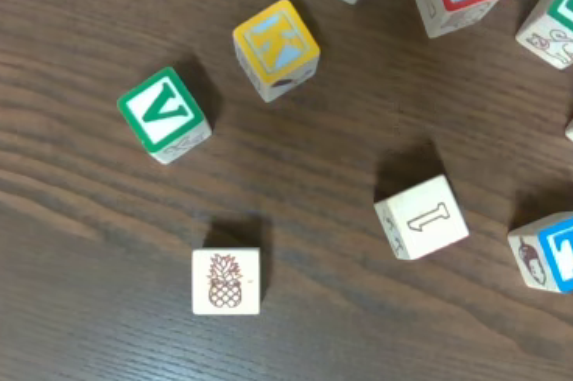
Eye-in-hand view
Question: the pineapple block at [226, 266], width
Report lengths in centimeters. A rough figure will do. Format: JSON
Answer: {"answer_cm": 3}

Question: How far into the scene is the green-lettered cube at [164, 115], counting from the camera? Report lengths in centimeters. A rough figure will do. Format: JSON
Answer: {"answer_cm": 23}

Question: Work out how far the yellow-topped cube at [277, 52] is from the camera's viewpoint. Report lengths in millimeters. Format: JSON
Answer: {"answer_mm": 228}

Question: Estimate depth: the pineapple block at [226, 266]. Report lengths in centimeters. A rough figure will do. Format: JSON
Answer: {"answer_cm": 23}

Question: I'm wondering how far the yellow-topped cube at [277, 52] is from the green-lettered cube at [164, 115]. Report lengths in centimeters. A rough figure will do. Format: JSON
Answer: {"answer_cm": 6}

